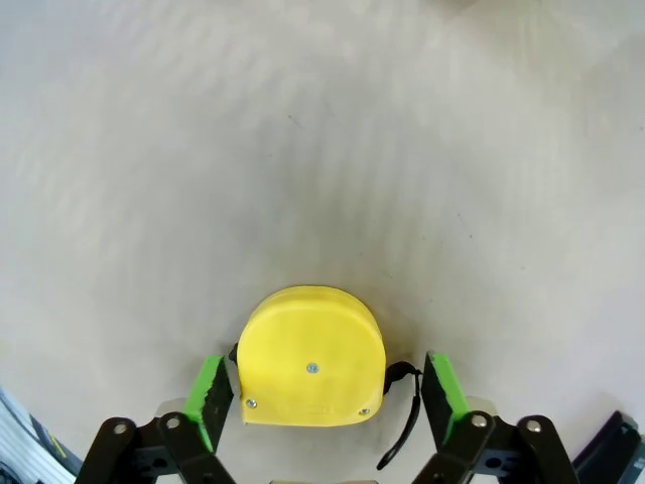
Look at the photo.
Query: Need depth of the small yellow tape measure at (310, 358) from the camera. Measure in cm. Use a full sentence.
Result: The camera sees the small yellow tape measure at (310, 358) at a depth of 13.2 cm.
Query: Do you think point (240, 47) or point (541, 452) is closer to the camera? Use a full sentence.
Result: From the camera's viewpoint, the closer of point (240, 47) and point (541, 452) is point (541, 452).
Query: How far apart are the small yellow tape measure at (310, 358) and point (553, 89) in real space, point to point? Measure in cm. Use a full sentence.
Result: The distance separating the small yellow tape measure at (310, 358) and point (553, 89) is roughly 15.3 cm.
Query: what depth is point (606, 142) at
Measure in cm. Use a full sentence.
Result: From where the picture was taken, point (606, 142) is about 12.9 cm away.
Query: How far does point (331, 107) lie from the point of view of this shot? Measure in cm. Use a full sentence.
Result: Along the camera's viewing axis, point (331, 107) is 13.3 cm out.
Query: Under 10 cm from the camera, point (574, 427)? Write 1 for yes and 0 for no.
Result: 0
